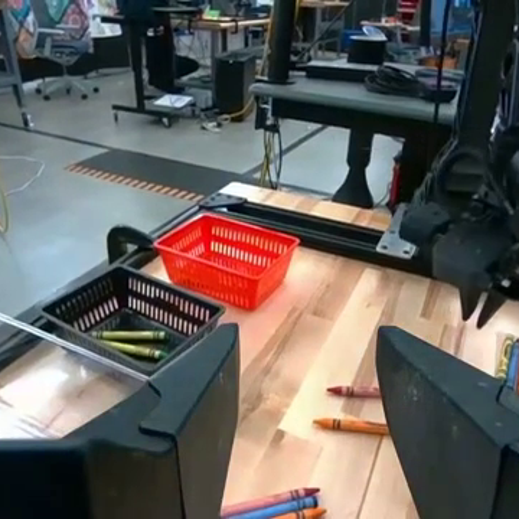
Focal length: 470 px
From the hand camera, give the red crayon at [297, 492]'s vertical offset from the gripper centerline.
=> Around 0.229 meters down, I think.
pointing at the orange crayon at [339, 424]: required horizontal and vertical move
=> Translate 0.052 meters to the right and 0.219 meters down.
Along the gripper's pointing direction, how far is the fingertip plane from the red crayon at [297, 492]?
=> Roughly 0.177 meters.
The orange crayon at [339, 424]: still ahead of the fingertips after they advance 0.2 meters in the direction they face? (Y/N)
=> Y
